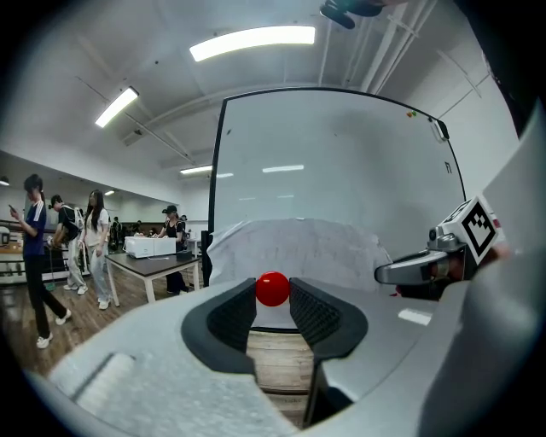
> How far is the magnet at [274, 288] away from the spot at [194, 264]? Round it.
6 feet.
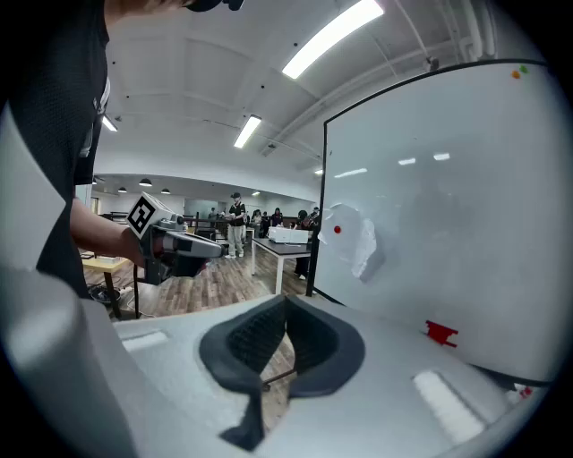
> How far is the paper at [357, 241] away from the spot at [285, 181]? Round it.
16 feet.
